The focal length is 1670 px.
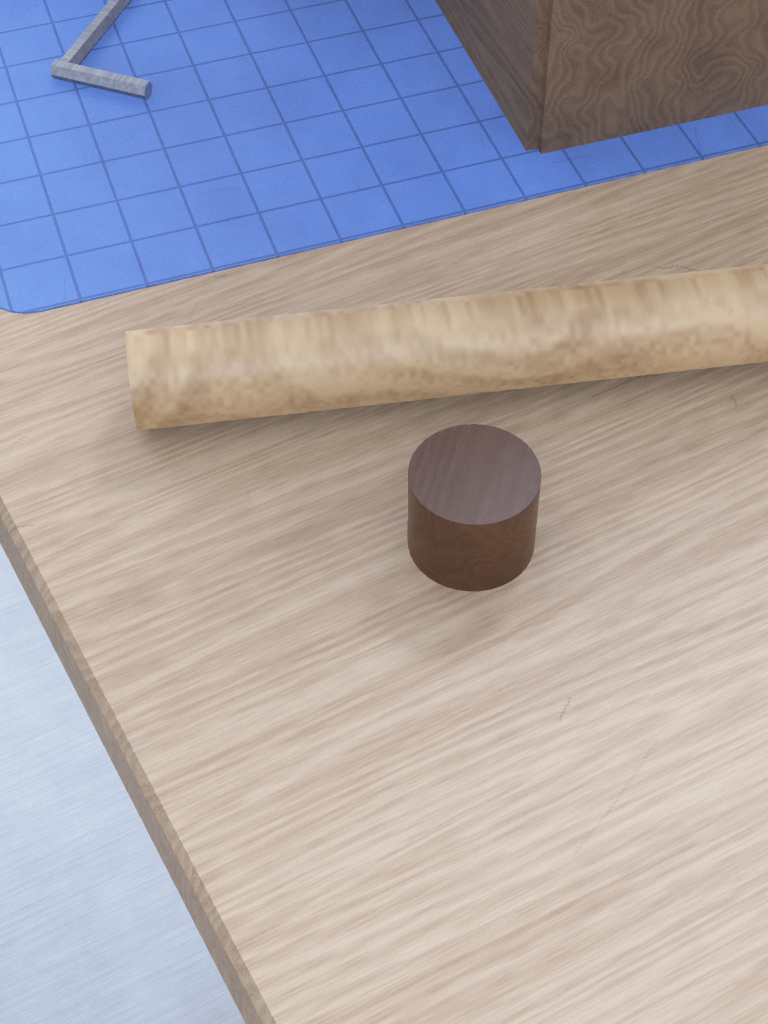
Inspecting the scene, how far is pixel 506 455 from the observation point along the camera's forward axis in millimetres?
382

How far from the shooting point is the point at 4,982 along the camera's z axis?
1.280 metres

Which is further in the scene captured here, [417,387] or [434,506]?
[417,387]

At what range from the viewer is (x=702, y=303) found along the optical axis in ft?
1.360

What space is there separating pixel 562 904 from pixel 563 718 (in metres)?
0.044

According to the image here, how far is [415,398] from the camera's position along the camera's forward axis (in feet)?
1.368

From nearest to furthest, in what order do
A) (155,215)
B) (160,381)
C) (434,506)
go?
1. (434,506)
2. (160,381)
3. (155,215)

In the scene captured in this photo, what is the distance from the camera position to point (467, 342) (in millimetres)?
409

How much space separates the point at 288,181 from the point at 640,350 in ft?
0.414

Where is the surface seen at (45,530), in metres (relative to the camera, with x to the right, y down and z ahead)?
(-0.081, 0.004, 0.401)

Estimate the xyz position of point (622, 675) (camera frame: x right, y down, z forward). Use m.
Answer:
(0.053, 0.037, 0.373)

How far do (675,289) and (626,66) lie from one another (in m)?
0.093

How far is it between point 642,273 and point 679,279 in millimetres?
39

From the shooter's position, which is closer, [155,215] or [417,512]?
[417,512]

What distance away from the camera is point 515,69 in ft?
1.581

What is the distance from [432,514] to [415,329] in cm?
5.8

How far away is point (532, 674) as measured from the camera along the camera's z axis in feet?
1.225

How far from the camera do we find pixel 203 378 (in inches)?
15.89

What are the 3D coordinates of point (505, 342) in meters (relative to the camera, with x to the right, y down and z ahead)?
(0.030, -0.042, 0.410)

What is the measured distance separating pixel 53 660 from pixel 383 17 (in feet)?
3.352

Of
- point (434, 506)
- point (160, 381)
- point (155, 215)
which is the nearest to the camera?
point (434, 506)

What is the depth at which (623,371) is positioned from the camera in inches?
16.52

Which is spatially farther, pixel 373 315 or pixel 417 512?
pixel 373 315
